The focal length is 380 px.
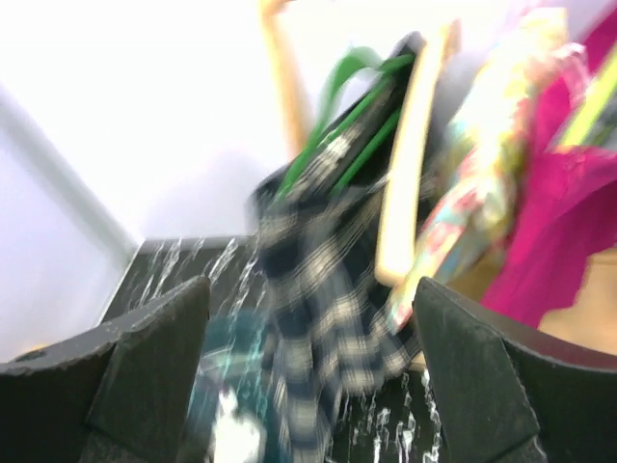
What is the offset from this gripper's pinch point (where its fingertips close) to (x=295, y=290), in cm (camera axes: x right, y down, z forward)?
(-1.6, 3.9, 25.3)

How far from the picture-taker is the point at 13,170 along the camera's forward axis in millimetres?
746

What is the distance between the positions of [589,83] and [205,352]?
2.378 feet

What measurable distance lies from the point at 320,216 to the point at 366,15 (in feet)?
1.149

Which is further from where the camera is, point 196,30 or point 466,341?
point 196,30

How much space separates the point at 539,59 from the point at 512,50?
29 mm

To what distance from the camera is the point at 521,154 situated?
33.7cm

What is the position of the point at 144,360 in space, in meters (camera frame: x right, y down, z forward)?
(-0.042, 0.031, 0.093)

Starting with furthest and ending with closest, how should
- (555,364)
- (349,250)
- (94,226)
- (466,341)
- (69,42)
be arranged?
(94,226) → (69,42) → (349,250) → (466,341) → (555,364)

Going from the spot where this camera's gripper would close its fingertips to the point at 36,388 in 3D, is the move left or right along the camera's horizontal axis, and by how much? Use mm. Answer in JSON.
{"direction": "left", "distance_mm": 41}

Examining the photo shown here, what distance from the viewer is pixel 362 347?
54.0cm

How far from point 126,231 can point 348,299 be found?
0.748 m

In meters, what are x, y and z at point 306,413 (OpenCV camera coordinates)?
(-0.007, 0.214, 0.452)

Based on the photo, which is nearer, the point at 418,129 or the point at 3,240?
the point at 418,129

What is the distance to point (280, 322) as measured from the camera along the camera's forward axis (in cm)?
40.9

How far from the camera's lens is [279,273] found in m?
0.378

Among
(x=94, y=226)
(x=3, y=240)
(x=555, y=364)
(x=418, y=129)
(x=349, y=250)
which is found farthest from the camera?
(x=94, y=226)

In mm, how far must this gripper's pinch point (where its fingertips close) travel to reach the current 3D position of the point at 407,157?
238

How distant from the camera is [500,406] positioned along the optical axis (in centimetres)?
7.9

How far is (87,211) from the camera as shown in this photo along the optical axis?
35.99 inches

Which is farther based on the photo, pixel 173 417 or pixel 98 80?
pixel 98 80

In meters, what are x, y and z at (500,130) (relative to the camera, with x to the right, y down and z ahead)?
(0.173, -0.096, 0.344)

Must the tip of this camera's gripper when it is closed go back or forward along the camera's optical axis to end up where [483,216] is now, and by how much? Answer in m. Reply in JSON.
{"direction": "forward", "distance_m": 0.182}

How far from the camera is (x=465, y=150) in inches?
14.41

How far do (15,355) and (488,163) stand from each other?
898 millimetres

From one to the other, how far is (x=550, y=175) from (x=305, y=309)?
26.6 cm

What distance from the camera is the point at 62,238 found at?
0.847 meters
